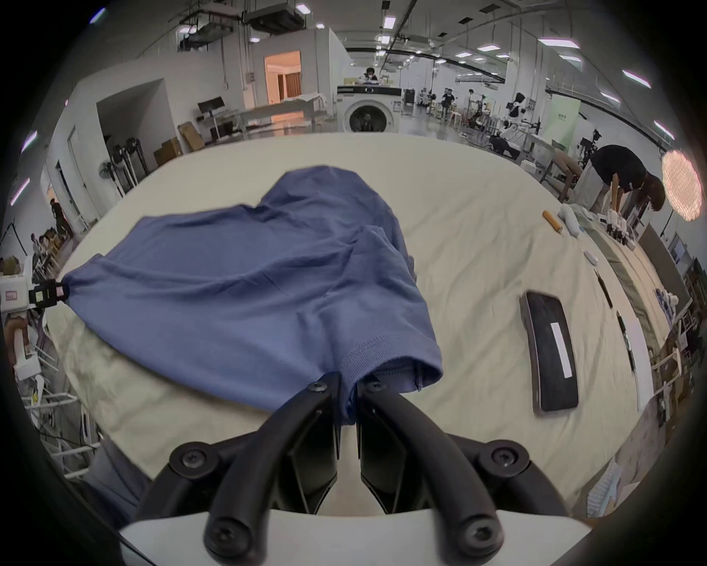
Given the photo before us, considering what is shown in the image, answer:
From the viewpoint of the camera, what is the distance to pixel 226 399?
0.430 feet

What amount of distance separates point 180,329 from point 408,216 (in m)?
0.34

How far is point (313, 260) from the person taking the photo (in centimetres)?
18.5

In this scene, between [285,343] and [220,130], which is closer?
[285,343]

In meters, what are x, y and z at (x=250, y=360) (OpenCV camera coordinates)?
(-0.075, 0.056, 0.134)

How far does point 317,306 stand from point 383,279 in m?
0.06

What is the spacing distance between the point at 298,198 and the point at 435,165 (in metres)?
0.41

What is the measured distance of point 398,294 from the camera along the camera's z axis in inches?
7.53

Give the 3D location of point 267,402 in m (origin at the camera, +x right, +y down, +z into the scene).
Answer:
(-0.059, 0.081, 0.120)

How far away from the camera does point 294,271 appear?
0.18 meters

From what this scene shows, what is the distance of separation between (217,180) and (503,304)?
700 mm

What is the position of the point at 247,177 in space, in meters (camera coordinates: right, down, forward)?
(-0.279, -0.278, 0.457)

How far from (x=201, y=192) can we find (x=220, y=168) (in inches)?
7.20

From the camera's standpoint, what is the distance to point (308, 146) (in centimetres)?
61.2

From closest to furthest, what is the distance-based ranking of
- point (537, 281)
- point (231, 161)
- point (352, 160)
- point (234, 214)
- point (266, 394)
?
point (266, 394) → point (537, 281) → point (234, 214) → point (352, 160) → point (231, 161)

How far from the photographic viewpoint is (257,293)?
0.17m

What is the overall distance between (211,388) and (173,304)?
112 mm

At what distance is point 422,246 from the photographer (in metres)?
0.28

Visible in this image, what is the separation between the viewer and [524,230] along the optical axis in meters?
0.33

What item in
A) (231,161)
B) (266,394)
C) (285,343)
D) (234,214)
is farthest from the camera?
(231,161)

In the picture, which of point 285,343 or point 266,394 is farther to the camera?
point 285,343

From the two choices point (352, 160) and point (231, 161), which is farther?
point (231, 161)

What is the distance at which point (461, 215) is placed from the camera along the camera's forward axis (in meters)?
0.34
